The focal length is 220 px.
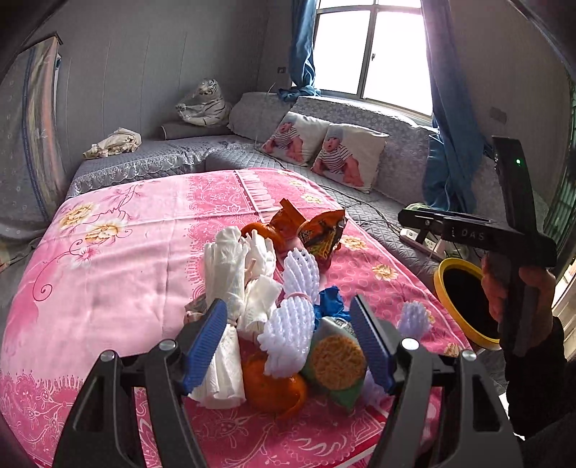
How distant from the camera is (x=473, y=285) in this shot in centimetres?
44.5

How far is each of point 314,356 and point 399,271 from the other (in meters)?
0.24

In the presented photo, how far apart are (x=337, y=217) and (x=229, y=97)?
2510 mm

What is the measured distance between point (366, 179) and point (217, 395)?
117.9 cm

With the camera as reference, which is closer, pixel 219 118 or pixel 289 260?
pixel 289 260

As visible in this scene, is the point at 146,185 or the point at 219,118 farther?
the point at 219,118

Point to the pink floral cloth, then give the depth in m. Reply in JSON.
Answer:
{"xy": [107, 273], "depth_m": 0.243}

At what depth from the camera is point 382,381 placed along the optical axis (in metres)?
0.07

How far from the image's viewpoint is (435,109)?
0.83 m

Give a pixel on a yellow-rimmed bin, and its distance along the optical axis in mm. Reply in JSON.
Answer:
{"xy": [441, 284], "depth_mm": 373}

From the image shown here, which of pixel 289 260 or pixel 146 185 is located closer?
pixel 289 260

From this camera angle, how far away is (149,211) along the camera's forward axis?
382 millimetres

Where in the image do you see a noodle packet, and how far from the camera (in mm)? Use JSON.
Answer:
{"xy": [334, 360], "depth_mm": 159}

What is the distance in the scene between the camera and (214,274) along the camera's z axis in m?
0.19

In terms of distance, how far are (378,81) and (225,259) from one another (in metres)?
2.04

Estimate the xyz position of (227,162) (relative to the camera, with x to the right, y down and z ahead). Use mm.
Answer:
(-345, -468, 1172)

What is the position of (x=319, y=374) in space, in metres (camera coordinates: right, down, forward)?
(0.026, 0.108, 0.161)

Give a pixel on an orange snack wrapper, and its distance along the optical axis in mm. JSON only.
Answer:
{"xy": [320, 234], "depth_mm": 318}

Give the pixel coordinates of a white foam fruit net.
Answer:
(288, 324)

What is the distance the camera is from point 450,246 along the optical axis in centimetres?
66.1

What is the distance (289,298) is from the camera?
0.647 ft

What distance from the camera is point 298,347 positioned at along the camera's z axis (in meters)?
0.14
